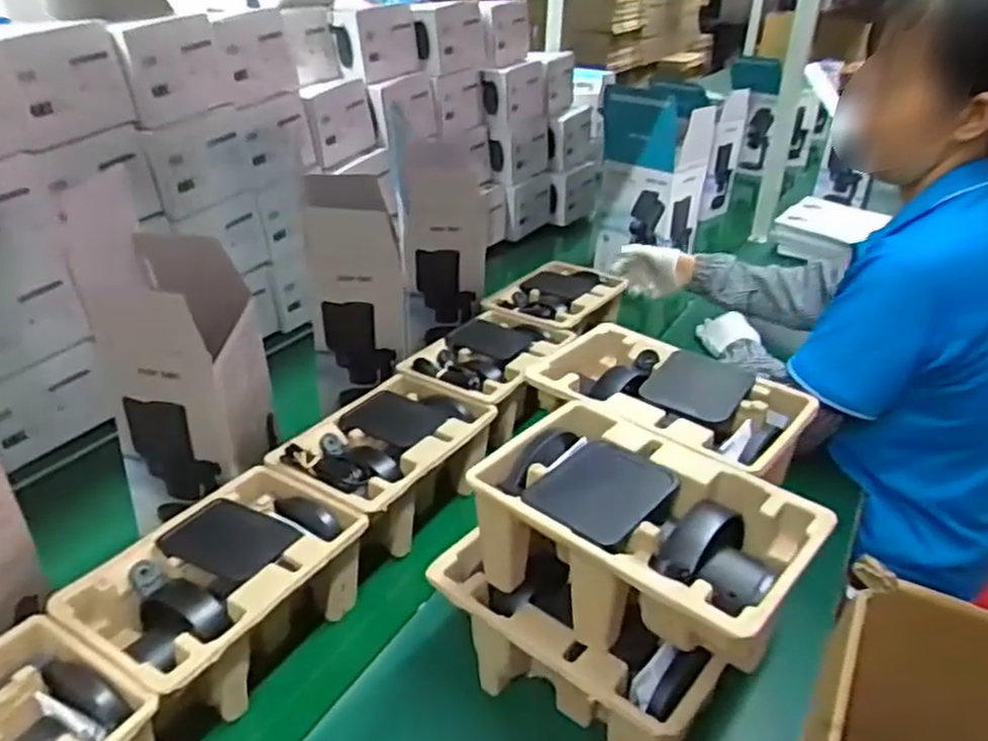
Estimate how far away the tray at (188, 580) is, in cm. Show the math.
Opposite edges: (156, 723), (367, 516)
True size ~ 26.0 cm
Apparent size = sqrt((367 - 156)**2 + (723 - 516)**2) = 296 px
Focal length ~ 730 px
Distance from the camera = focal length * true size / apparent size = 730 * 26.0 / 296 = 64.1 cm
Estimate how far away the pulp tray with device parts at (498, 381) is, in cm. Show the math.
Opposite edges: (573, 333), (490, 436)
True size ~ 17.7 cm
Apparent size = sqrt((573 - 490)**2 + (436 - 333)**2) = 132 px
Distance from the camera = focal length * true size / apparent size = 730 * 17.7 / 132 = 97.9 cm
